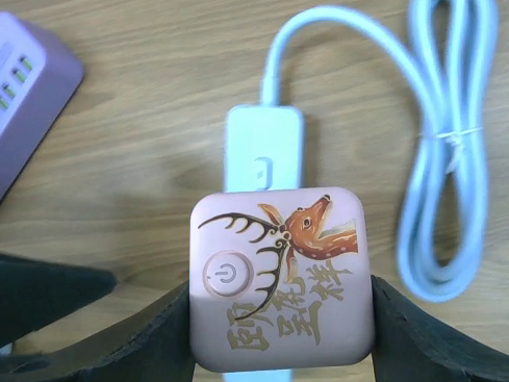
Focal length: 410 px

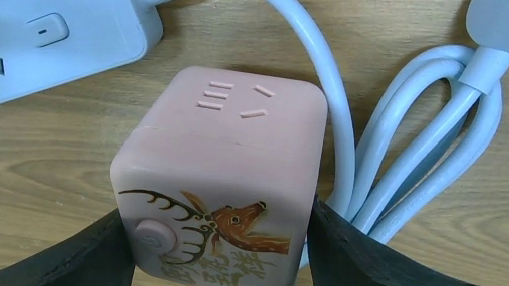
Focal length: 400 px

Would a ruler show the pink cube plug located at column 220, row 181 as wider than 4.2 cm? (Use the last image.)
Yes
